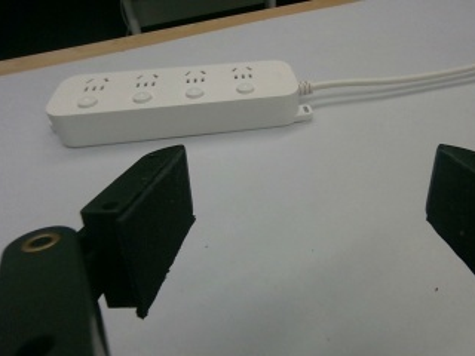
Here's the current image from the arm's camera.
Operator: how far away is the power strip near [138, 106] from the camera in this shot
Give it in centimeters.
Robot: About 25.3 cm from the camera.
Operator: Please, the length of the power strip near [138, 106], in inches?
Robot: About 7.7 in, I think.
